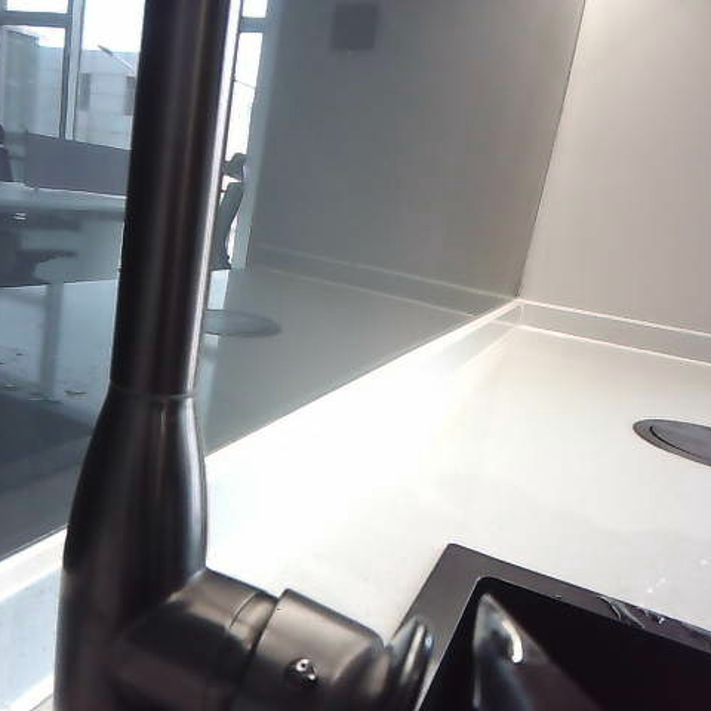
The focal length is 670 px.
The gap between the jaw tips and the faucet at x=160, y=630 is about 10 cm.
